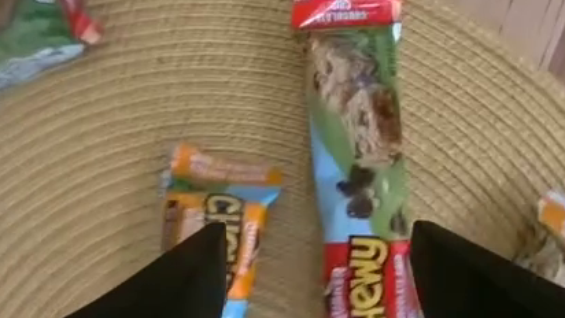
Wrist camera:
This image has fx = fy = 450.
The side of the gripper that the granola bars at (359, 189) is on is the right.
